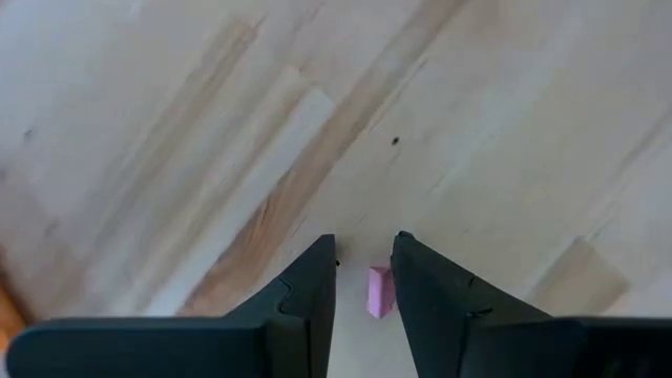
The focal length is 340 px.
1. Work out how far the point at (384, 58) is from the camera's viewpoint. (in centimetres) A rough figure will do. Use a full sentence.
The range from the camera to the point at (384, 58) is 10 cm.
2. Which is nearer to the camera, would you say: the point at (341, 174) or the point at (445, 278)? Use a full sentence.
Of the point at (445, 278) and the point at (341, 174), the one nearer the lens is the point at (445, 278).
3. What is the Euclidean distance between the point at (321, 51) and the point at (495, 62) (centimetres)? A rough figure will do. Use a full sentence.
The vector from the point at (321, 51) to the point at (495, 62) has a length of 5 cm.
4. Kindly provide the distance between the point at (341, 174) and the point at (305, 361). (in centimetres) A rough figure will do. Use a full sentence.
The distance of the point at (341, 174) from the point at (305, 361) is about 6 cm.
5. When you look at this photo, can you tell me which of the two, the point at (39, 111) or the point at (305, 361), is positioned farther away from the camera that took it? Use a full sentence.
Of the point at (39, 111) and the point at (305, 361), the camera is farther from the point at (39, 111).
6. Work out how far the point at (495, 62) is from the camera's viewpoint. (in centimetres) A rough figure will do. Use a full sentence.
Looking through the camera, the point at (495, 62) is about 10 cm away.
